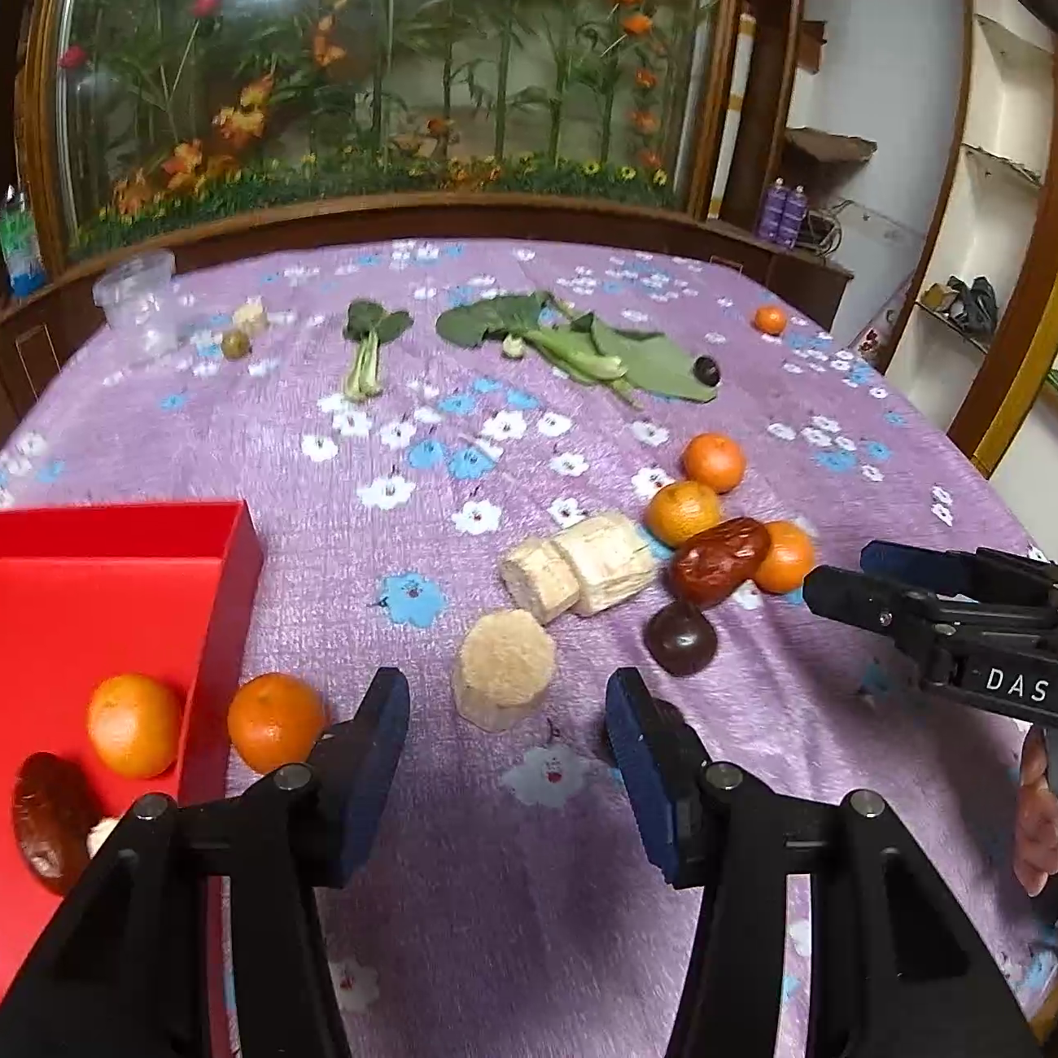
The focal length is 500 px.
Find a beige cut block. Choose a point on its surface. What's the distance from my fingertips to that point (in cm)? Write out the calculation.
Where the fingertips would meet: pixel (507, 679), depth ≈ 13.1 cm
Beige cut block: pixel (539, 578), depth ≈ 17.3 cm
Forward = object depth − fingertip depth = 17.3 − 13.1 = 4.2 cm
Right of the fingertips ≈ 1.1 cm
Down from the fingertips ≈ -2.5 cm
Total distance = √(forward² + right² + down²) = √(4.2² + 1.1² + (-2.5)²) = 5.0 cm
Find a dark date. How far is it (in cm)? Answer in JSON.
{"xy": [706, 570], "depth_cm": 18.4}
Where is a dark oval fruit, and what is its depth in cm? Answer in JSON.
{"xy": [679, 633], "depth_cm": 17.0}
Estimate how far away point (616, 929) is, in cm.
11.4
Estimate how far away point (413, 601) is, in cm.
19.1
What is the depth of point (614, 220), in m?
1.130
